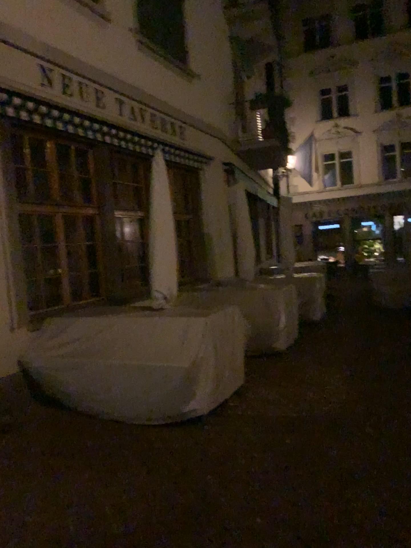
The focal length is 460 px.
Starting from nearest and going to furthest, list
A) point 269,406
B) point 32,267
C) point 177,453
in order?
point 177,453 → point 269,406 → point 32,267

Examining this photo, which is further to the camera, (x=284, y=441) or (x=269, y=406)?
(x=269, y=406)

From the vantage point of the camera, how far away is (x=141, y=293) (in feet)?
15.9

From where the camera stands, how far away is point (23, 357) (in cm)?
429

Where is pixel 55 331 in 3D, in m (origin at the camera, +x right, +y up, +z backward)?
(-1.42, -0.61, -4.33)

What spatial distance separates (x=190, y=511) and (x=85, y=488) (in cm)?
72

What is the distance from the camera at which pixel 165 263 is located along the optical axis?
4.39m

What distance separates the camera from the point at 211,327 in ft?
13.1

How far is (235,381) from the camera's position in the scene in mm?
4551

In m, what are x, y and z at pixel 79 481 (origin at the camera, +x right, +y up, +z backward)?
(-0.81, -1.39, -2.95)

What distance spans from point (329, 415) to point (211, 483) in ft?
5.00

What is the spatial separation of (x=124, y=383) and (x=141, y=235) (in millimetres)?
1369

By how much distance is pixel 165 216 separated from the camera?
4.30 meters

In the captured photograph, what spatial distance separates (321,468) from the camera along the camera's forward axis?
309 cm

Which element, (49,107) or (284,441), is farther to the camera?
(49,107)

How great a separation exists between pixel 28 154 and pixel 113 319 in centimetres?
187

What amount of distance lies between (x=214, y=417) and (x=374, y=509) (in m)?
1.63

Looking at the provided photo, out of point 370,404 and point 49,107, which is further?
point 49,107

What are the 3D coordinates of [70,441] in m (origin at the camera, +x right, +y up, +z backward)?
(-1.05, -1.35, -3.56)

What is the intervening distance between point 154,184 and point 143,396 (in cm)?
190

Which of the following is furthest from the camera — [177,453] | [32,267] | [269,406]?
[32,267]

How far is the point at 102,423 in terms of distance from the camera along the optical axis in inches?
153

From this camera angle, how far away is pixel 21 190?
4.50 metres
